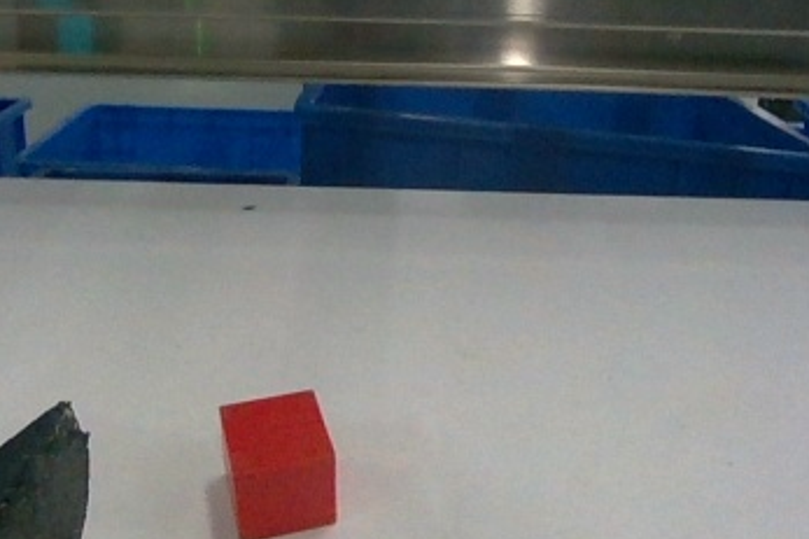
In the wrist camera image, what side-to-side and up-down translation aligns the tool tip with the block? 50 mm left / 155 mm down
What is the remaining forward travel for the fingers to reach the block? 159 mm
